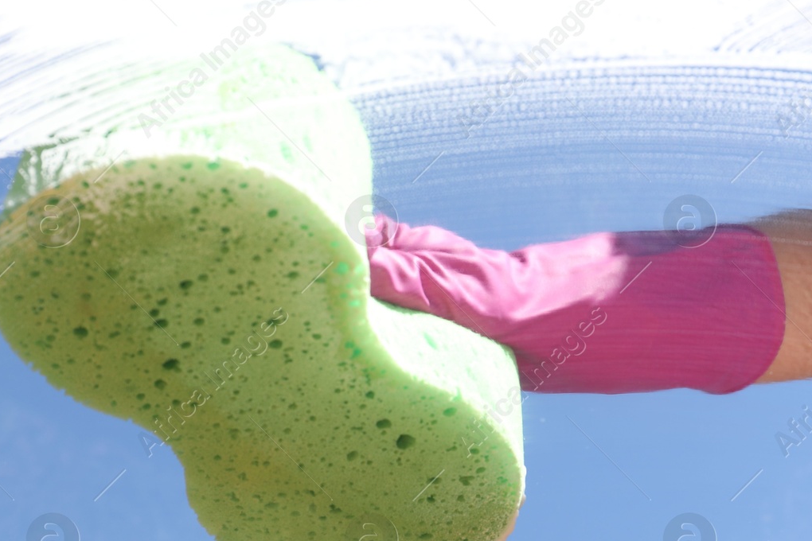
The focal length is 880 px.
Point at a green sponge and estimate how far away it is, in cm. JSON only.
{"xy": [259, 331], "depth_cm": 32.2}
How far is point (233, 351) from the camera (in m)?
0.324
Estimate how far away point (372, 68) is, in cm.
36.7
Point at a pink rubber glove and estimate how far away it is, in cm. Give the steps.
Location: (598, 304)
Endpoints: (372, 277), (781, 327)
Size in pixels = √((781 - 372)² + (327 - 277)²) = 412 px
Physical size ≈ 17.6 cm
Depth = focal length · physical size / size in pixels = 880 · 17.6 / 412 = 37.6 cm
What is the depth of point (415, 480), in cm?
36.1
